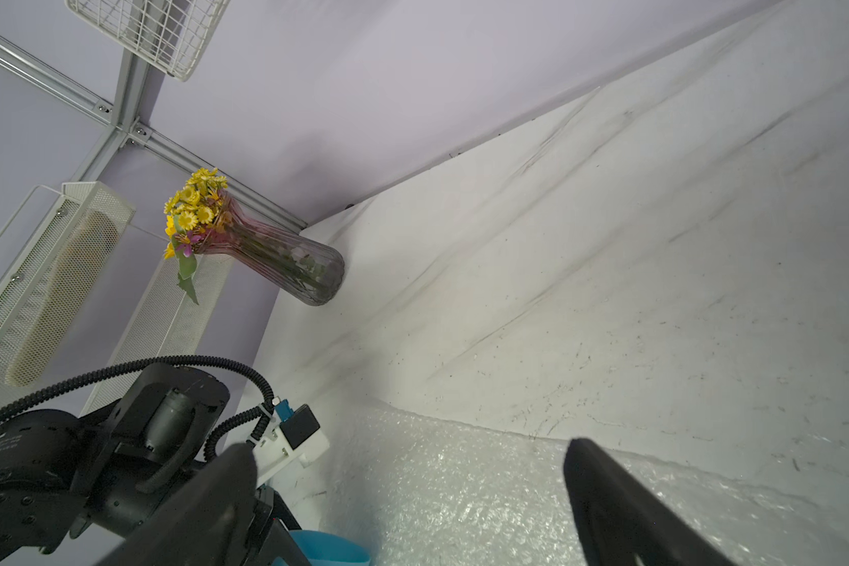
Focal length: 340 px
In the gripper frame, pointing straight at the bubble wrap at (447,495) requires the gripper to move down.
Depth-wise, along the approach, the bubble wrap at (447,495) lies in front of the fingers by 128 millimetres.
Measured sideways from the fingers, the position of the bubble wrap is 37 millimetres to the right.
